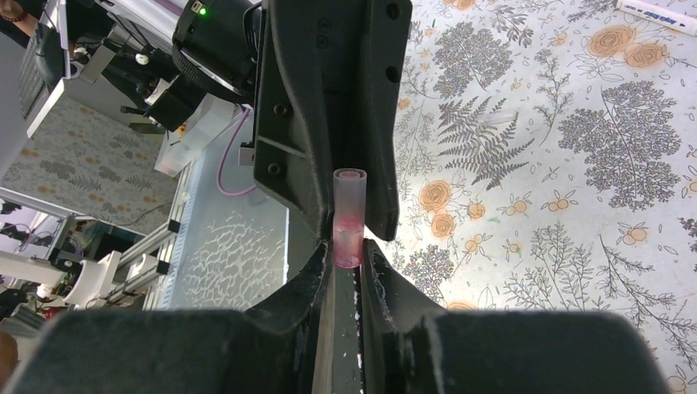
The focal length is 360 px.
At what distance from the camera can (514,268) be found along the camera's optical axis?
32.4cm

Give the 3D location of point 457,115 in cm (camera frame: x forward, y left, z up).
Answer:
(44.8, -13.3, 10.8)

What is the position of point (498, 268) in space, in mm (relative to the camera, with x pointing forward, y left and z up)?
(333, -138, -64)

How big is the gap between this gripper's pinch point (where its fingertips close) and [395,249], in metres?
0.277

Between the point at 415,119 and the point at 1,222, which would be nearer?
the point at 415,119

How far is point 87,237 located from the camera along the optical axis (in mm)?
2865

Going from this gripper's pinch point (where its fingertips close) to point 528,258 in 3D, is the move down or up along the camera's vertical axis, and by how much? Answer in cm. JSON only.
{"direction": "down", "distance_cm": 3.4}

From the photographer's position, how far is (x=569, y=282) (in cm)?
29.2

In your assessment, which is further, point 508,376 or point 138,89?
point 138,89

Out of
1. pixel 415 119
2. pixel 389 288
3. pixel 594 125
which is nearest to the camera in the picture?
pixel 389 288

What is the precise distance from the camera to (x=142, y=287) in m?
0.810

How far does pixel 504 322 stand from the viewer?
33mm

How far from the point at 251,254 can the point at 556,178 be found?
46.1 centimetres

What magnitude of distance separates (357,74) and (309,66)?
0.109 feet

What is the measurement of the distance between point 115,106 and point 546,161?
102.35 inches

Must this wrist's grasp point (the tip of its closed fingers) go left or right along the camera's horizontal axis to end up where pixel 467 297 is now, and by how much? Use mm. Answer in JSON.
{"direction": "right", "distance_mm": 112}

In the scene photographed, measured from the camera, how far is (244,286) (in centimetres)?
57.0

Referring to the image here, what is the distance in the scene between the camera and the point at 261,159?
0.579 feet

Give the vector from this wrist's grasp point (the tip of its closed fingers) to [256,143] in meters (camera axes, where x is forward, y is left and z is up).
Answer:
(0.027, 0.047, 0.047)

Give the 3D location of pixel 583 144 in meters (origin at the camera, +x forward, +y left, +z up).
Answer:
(0.334, -0.220, 0.054)

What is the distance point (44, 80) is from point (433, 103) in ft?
2.274

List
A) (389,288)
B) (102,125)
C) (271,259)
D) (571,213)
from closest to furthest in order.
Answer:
(389,288) → (571,213) → (271,259) → (102,125)

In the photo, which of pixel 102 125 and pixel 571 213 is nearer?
pixel 571 213

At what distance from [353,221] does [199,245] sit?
694 millimetres

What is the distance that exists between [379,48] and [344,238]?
0.307 feet

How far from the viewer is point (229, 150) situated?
0.853 metres

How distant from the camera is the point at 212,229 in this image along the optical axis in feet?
2.397
